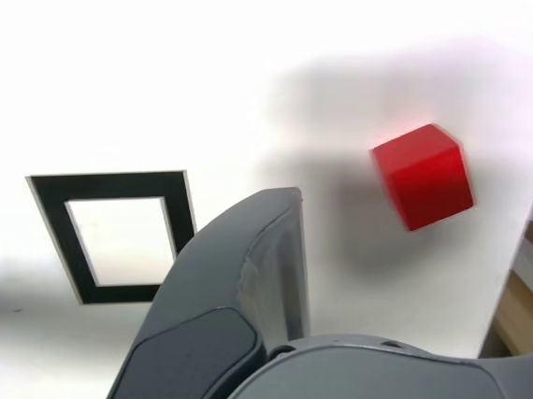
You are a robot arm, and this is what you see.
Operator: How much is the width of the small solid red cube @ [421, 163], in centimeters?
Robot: Approximately 4cm
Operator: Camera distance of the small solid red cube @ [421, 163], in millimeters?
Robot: Approximately 185mm
